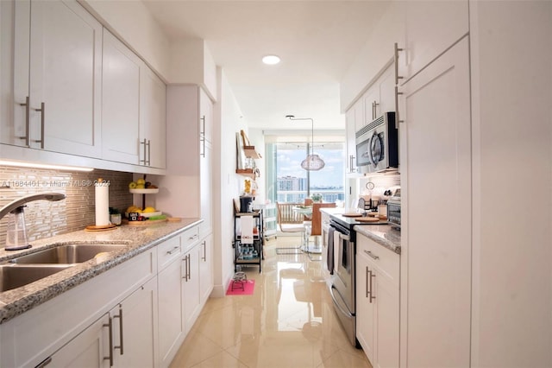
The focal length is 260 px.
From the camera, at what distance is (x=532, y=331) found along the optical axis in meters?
0.72

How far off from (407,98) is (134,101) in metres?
1.82

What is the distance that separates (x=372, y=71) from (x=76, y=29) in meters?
2.15

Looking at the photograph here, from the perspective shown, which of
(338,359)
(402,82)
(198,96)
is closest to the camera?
(402,82)

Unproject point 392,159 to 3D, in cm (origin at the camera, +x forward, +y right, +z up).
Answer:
(184, 83, 17)

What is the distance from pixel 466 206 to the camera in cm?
87

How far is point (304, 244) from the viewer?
516cm

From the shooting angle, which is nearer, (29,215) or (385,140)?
(29,215)

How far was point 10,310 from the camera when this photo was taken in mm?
668

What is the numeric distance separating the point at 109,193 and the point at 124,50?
1.14 metres

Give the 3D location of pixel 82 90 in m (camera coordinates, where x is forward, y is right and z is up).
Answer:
(1.38, -1.04, 0.50)

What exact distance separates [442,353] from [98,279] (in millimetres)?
1375

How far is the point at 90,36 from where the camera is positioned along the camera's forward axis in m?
1.46

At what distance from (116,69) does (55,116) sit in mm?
651

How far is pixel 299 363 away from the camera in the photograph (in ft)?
5.96

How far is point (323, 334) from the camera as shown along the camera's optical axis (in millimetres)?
2152

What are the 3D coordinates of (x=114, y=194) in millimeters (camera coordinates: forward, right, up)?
(2238, -1401, -93)

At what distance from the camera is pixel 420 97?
3.77 ft

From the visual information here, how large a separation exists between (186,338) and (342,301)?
1.31 meters

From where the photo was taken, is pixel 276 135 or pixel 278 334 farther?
pixel 276 135

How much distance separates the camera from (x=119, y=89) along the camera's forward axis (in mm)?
1723

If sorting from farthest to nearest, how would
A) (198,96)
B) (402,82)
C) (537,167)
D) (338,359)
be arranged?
1. (198,96)
2. (338,359)
3. (402,82)
4. (537,167)

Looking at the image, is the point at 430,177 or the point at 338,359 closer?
the point at 430,177
